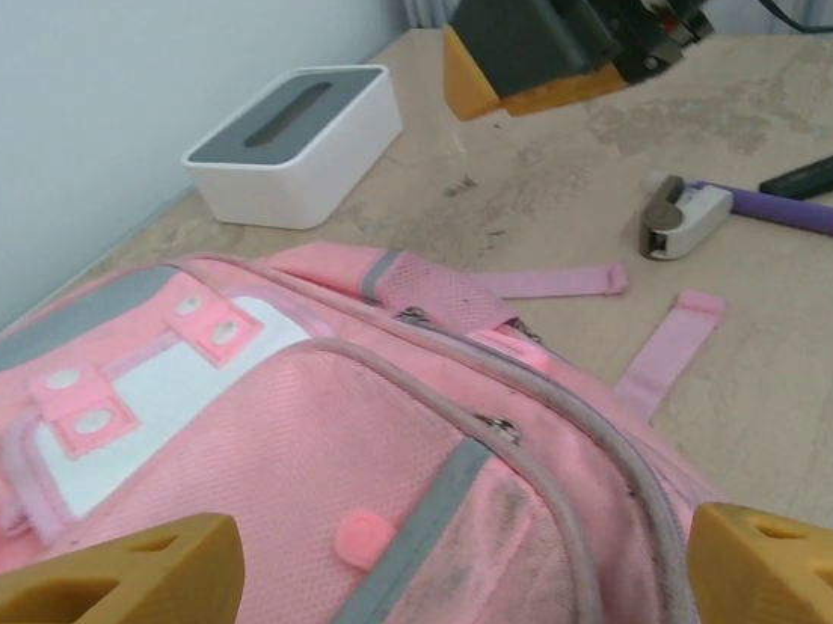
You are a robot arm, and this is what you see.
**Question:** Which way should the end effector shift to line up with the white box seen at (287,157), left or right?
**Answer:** left

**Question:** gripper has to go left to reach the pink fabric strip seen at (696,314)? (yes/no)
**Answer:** no

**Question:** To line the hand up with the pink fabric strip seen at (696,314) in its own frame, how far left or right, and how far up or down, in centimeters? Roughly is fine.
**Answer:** right 13, then down 8

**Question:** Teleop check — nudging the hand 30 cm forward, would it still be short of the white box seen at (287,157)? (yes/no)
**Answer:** yes

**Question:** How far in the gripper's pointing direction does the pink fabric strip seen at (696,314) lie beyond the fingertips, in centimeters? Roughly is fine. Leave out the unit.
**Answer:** 24

